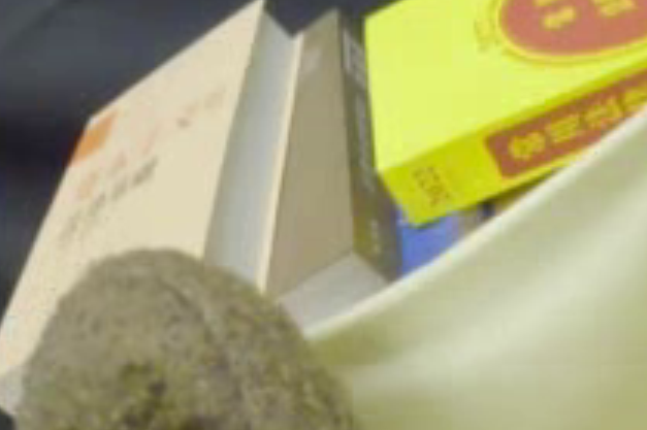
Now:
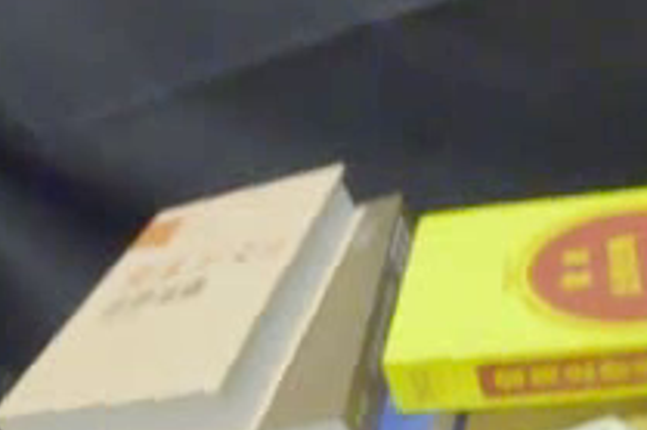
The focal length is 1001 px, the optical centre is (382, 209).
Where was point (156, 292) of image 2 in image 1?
[108, 191]
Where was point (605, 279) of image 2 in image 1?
[590, 6]
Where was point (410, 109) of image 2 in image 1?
out of view
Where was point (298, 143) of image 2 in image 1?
out of view
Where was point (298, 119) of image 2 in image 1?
out of view
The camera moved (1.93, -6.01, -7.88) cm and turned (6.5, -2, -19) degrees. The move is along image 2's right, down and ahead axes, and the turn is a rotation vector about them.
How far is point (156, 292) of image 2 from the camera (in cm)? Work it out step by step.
In image 1: (108, 191)
Lens distortion: too large to triangulate
Depth ~ 65.9 cm
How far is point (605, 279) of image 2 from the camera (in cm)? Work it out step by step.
In image 1: (590, 6)
Lens distortion: too large to triangulate
Depth ~ 55.0 cm
